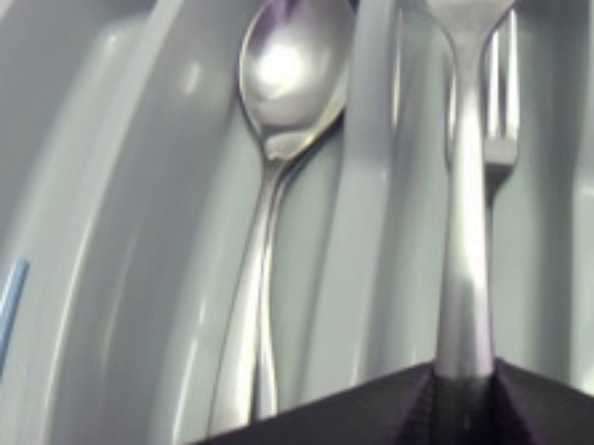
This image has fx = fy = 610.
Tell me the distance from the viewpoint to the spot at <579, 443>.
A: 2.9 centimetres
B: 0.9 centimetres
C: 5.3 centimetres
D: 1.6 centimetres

C

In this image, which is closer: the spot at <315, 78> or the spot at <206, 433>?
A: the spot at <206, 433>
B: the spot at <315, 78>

A

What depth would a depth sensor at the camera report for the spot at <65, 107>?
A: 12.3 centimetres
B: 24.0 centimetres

B

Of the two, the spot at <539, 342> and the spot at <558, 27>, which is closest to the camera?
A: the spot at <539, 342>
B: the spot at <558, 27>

A

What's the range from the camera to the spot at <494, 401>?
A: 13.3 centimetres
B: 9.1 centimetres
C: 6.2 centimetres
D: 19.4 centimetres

B

